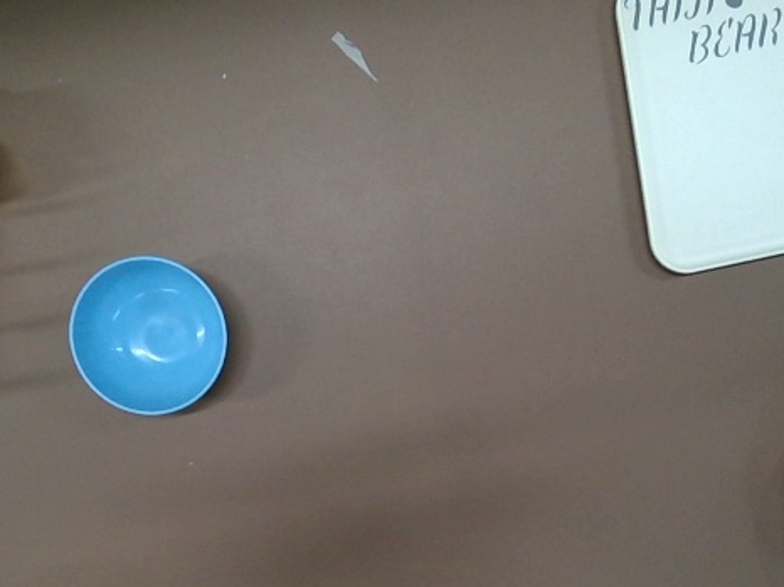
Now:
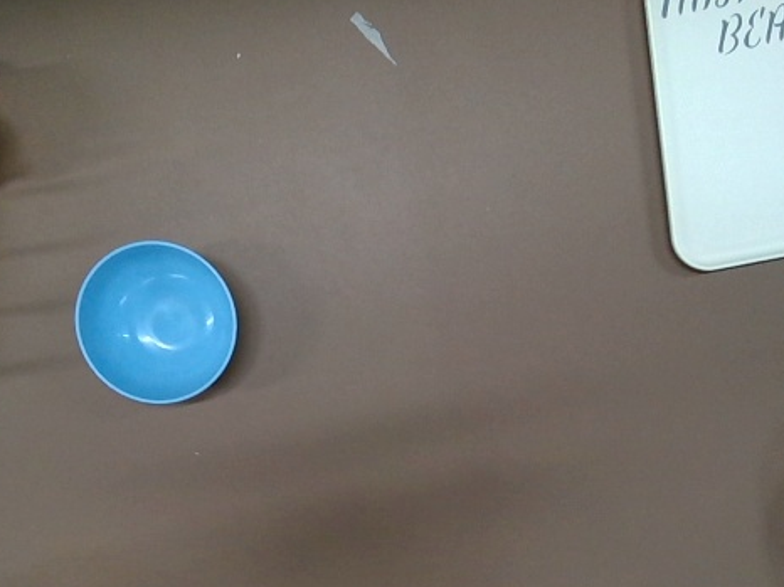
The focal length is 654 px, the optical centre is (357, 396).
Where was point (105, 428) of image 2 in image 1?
[100, 440]
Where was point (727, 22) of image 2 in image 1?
[697, 33]
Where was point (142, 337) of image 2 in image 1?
[135, 350]
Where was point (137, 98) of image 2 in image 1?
[126, 119]
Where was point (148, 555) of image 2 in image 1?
[145, 565]
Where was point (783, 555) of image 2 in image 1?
[771, 552]
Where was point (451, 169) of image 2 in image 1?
[433, 180]
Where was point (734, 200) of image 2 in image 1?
[710, 205]
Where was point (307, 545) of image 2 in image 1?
[301, 552]
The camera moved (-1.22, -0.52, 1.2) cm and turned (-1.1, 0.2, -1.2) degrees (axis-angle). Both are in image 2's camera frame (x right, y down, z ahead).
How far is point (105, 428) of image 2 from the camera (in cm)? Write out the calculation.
Same point in image 1: (100, 440)
Lens distortion: small
With the camera's turn undone = (100, 440) rotated by (1.1, -0.2, 1.2) degrees = (97, 422)
Parallax in x = 97 - 105 = -8 px, too small to triangulate
Estimated depth ≈ 59.9 cm
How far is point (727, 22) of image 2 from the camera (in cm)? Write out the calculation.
Same point in image 1: (697, 33)
Lens distortion: small
With the camera's turn undone = (697, 33) rotated by (1.1, -0.2, 1.2) degrees = (705, 24)
Parallax in x = 705 - 727 = -22 px
Pixels from centre = 705 - 357 = 348 px
Depth = (focal length · move right - pixels from centre · move ahead) / parallax = (654 · (-1.22) - 348 · 1.2) / (-22) = (-797.88 - 417.6) / (-22) = -1215.48 / (-22) = 55.2 cm
